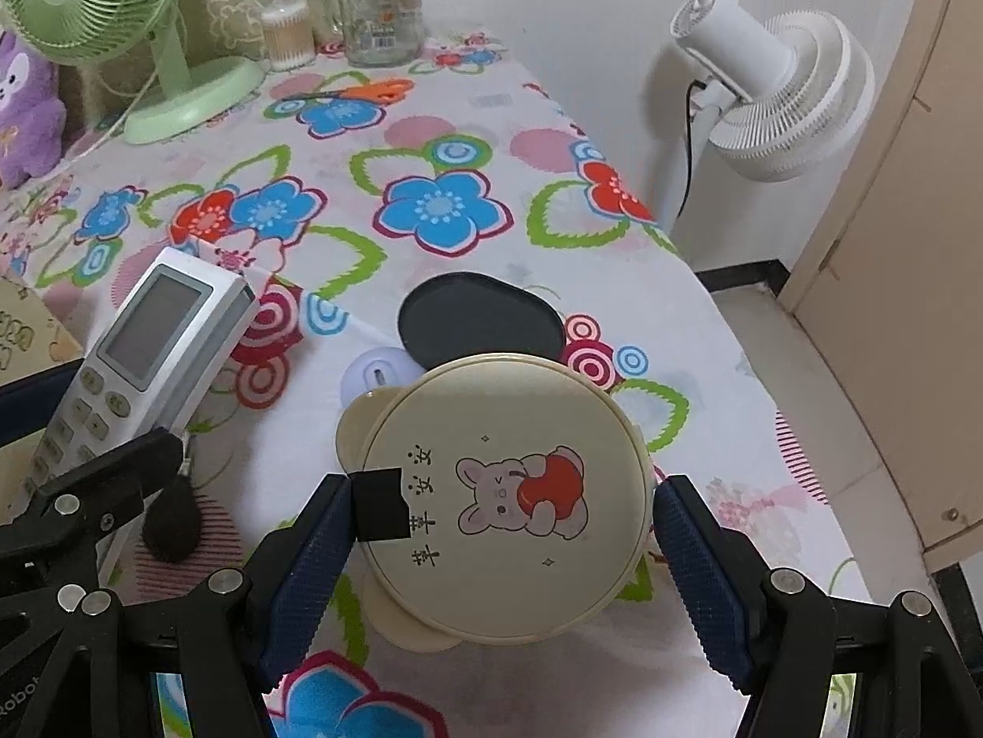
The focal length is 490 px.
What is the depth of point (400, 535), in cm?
10.6
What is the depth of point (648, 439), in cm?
19.5
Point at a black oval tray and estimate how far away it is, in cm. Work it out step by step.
Location: (480, 322)
Edges: (397, 324), (558, 314)
Apparent size = √((558 − 397)² + (324 − 314)²) = 161 px
Real size ≈ 7.0 cm
Depth = focal length × real size / apparent size = 490 × 7.0 / 161 = 21.3 cm
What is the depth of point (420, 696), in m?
0.134
